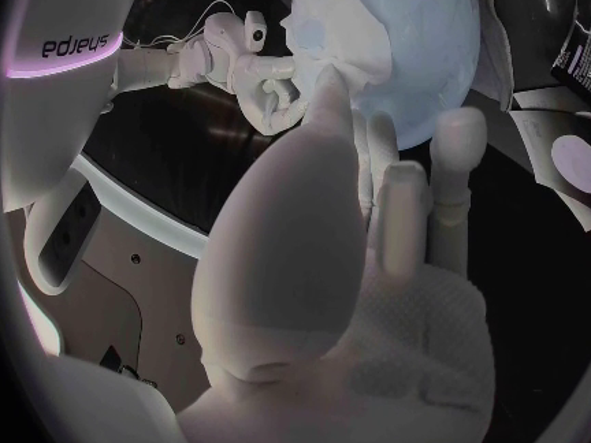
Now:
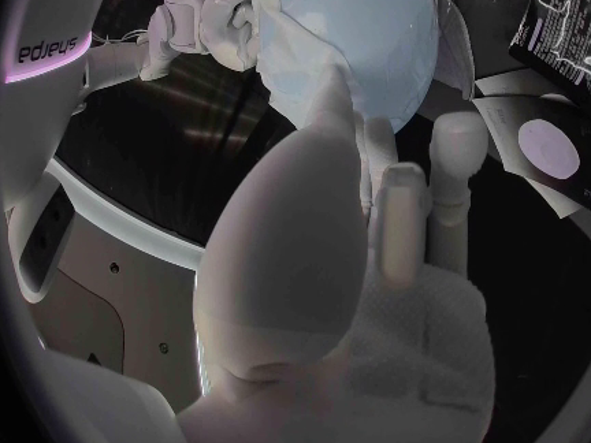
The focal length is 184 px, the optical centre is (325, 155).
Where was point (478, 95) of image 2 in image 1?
[515, 107]
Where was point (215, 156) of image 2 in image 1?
[240, 155]
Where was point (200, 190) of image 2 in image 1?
[224, 188]
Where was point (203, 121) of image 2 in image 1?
[228, 121]
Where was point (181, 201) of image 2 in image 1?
[204, 198]
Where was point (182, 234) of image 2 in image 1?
[204, 229]
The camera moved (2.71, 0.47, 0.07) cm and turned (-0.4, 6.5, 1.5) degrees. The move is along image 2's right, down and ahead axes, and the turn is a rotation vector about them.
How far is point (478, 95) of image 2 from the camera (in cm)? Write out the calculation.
Same point in image 1: (515, 107)
Lens distortion: too large to triangulate
Depth ~ 17.8 cm
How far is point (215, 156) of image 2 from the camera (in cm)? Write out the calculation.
Same point in image 1: (240, 155)
Lens distortion: too large to triangulate
Depth ~ 124.5 cm
